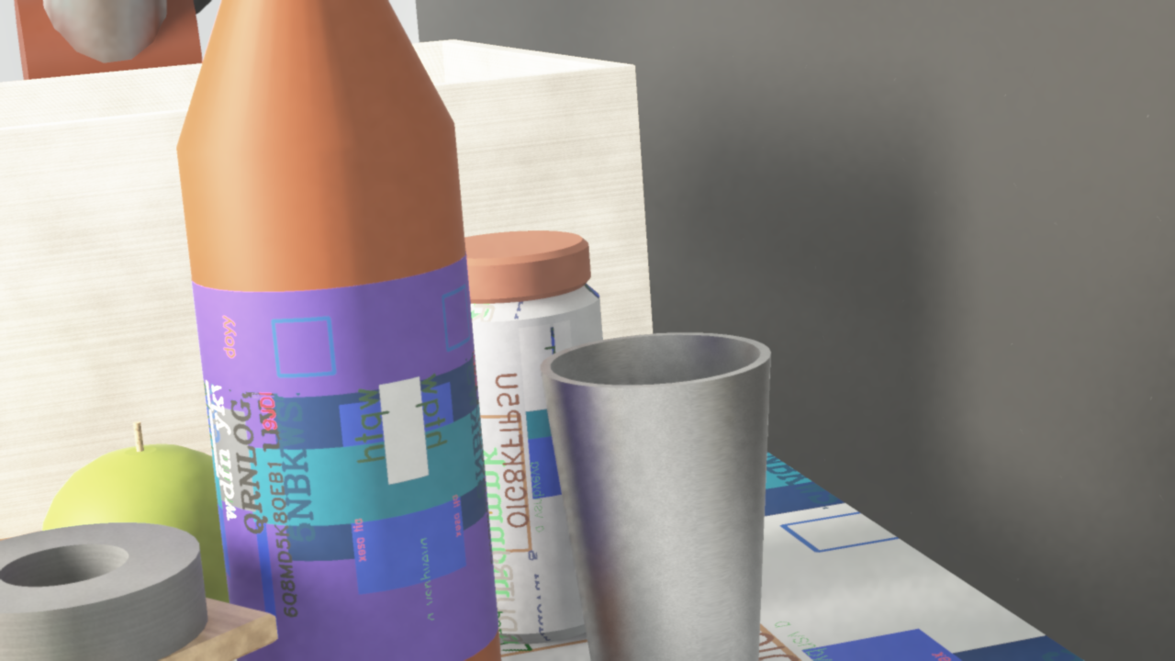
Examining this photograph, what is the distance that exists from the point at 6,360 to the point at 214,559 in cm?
20.0

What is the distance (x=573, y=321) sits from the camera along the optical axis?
2.068 ft

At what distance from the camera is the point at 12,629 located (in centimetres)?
45.5

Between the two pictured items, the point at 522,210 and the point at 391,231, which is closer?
the point at 391,231

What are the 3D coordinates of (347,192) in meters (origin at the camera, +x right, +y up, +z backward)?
(-0.062, 0.036, -0.495)

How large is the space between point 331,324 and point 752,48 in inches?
30.43

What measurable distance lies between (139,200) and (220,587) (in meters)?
0.22

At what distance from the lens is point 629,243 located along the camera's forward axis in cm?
88.1

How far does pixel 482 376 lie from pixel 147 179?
0.24 m

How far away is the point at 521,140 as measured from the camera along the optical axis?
85.5 centimetres

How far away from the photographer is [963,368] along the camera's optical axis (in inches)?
39.45

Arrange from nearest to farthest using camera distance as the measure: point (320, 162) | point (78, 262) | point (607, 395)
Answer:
1. point (320, 162)
2. point (607, 395)
3. point (78, 262)

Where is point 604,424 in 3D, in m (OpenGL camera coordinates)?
(0.005, -0.026, -0.536)

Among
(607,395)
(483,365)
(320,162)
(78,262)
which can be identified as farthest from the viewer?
(78,262)

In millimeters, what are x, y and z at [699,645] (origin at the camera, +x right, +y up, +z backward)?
(32, -91, -553)

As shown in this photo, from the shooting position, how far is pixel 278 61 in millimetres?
496

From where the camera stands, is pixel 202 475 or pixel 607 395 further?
pixel 202 475

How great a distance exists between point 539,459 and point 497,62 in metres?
0.44

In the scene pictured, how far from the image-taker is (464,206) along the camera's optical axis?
851 mm

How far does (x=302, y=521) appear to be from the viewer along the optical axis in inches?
20.19

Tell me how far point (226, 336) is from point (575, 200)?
37.4cm

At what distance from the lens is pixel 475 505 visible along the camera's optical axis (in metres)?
0.54

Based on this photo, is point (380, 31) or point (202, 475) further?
point (202, 475)
